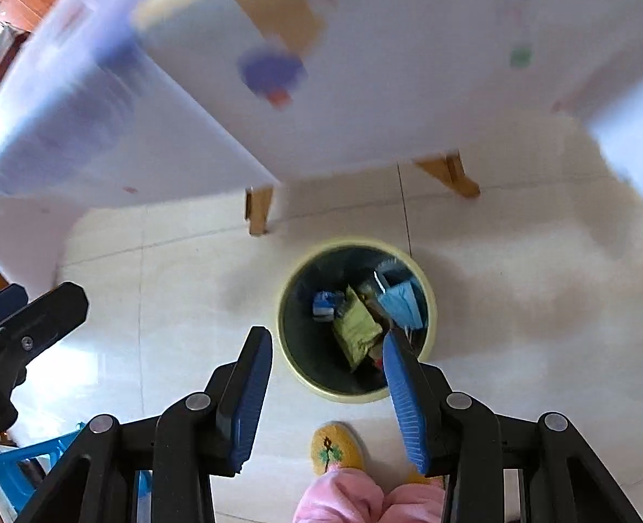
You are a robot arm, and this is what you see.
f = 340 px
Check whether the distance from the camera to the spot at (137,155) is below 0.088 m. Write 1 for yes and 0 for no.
0
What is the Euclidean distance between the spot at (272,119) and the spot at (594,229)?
0.786 m
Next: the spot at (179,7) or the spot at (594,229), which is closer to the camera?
the spot at (179,7)
